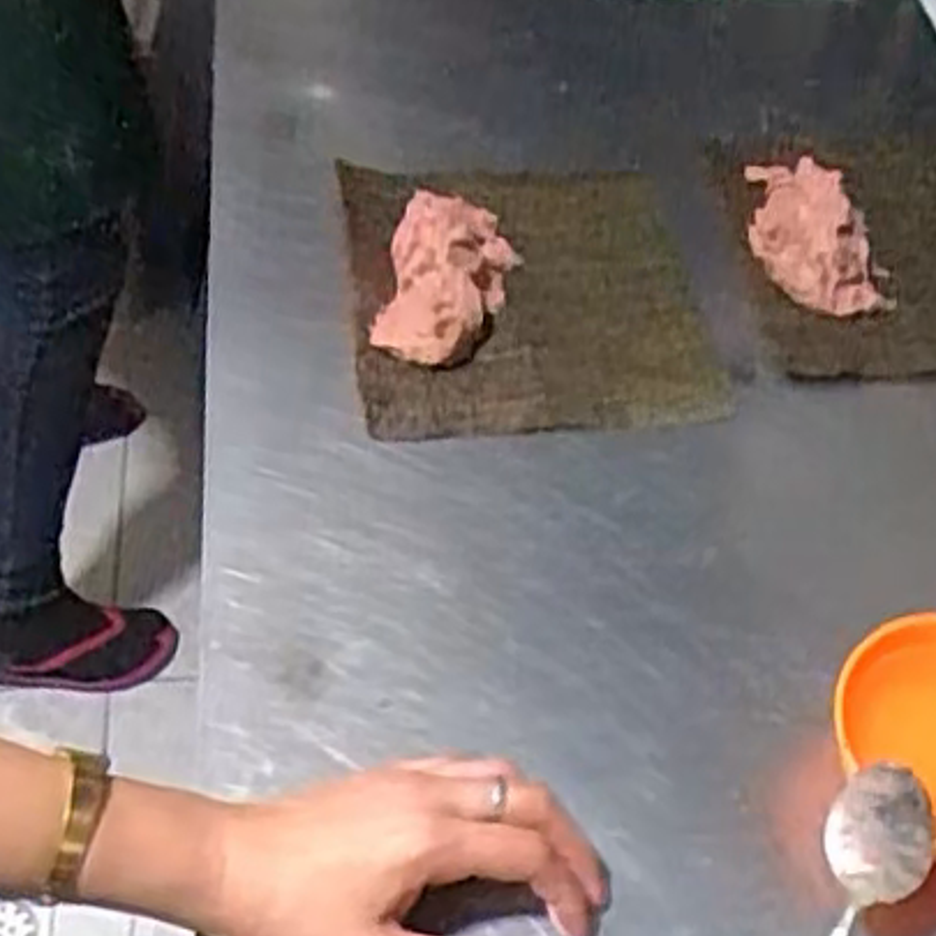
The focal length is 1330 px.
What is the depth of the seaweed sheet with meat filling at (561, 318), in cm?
72.5
